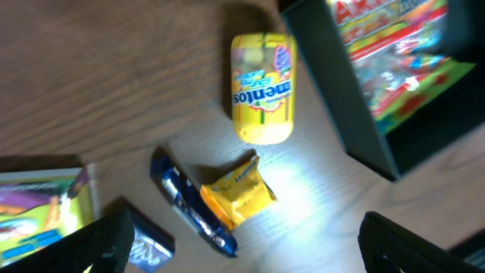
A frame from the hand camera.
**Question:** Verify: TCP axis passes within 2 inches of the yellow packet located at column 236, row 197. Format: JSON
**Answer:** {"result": false}

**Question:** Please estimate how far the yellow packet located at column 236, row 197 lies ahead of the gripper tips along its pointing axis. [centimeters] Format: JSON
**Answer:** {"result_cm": 12.7}

